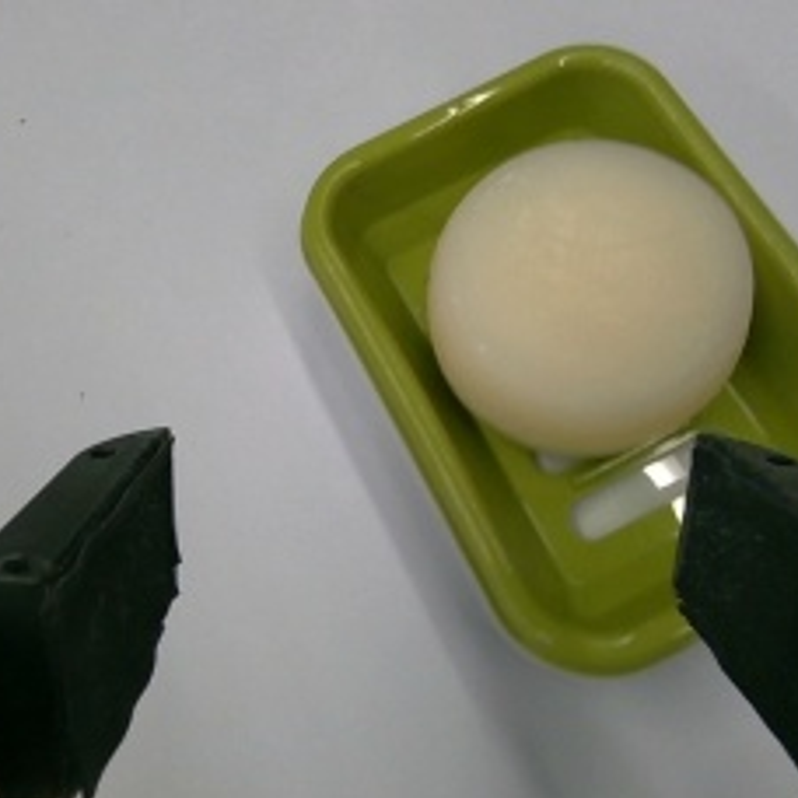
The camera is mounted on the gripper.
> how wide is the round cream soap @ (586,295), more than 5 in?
No.
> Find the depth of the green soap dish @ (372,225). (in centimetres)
19 cm.
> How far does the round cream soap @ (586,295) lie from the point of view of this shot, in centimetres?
15 cm.
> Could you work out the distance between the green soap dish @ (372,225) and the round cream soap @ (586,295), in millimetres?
63 mm.
